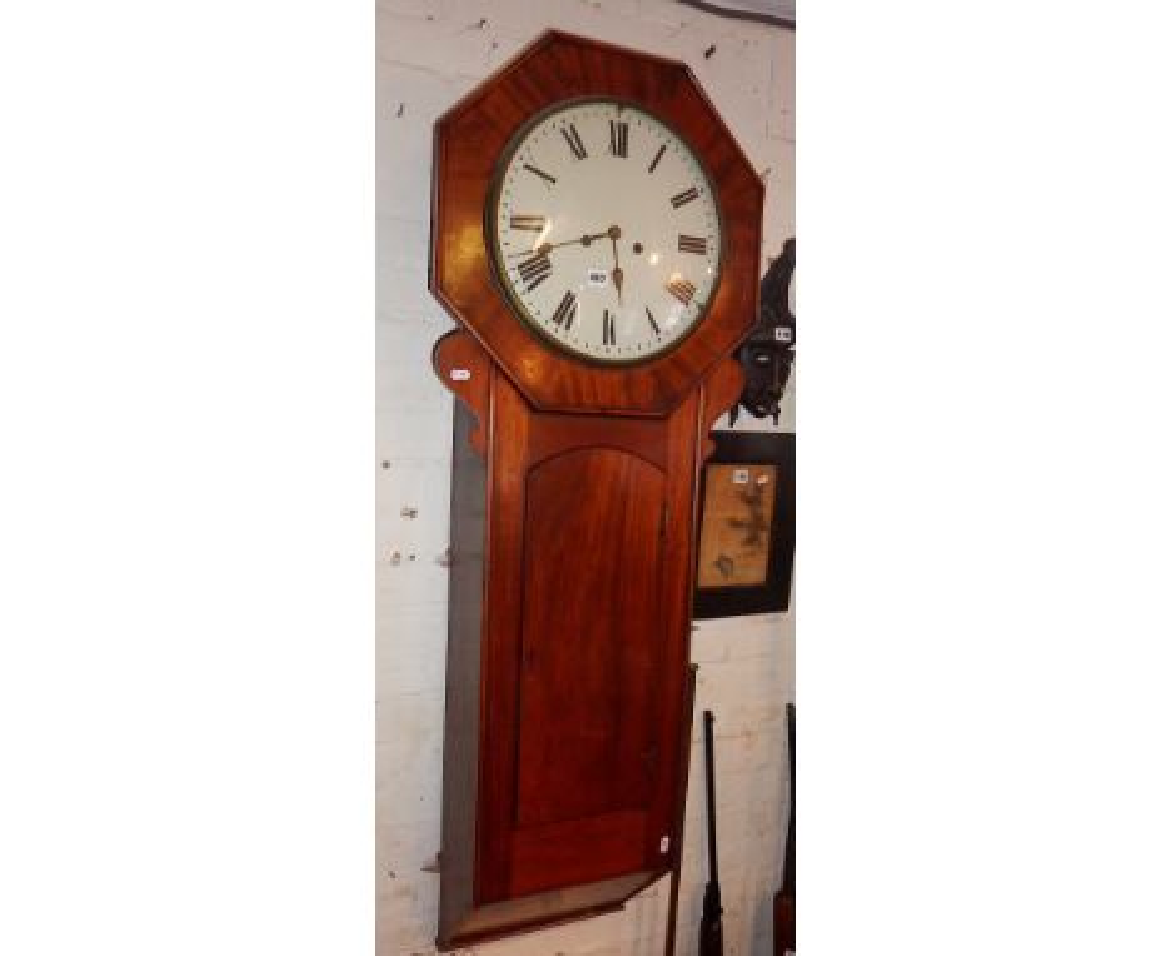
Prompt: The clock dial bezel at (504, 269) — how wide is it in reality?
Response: Around 1.1 ft, I'd say.

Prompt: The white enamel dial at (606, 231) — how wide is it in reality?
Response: Around 1.1 ft, I'd say.

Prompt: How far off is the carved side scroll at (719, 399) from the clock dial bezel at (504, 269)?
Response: Roughly 1.1 ft in a straight line.

